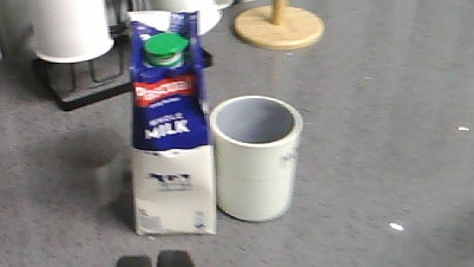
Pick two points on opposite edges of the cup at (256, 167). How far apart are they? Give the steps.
Actual span ≈ 12.3 cm
Edges: (256, 96), (256, 221)
Span in pixels = 221 - 96 = 125 px
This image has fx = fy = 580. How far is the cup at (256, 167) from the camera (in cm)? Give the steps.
Depth = focal length · actual span / span in pixels = 580 · 12.3 / 125 = 57.1 cm
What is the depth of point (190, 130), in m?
0.483
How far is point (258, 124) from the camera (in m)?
0.579
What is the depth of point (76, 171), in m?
0.640
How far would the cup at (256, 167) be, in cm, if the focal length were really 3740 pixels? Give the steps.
Depth = focal length · actual span / span in pixels = 3740 · 12.3 / 125 = 368.0 cm
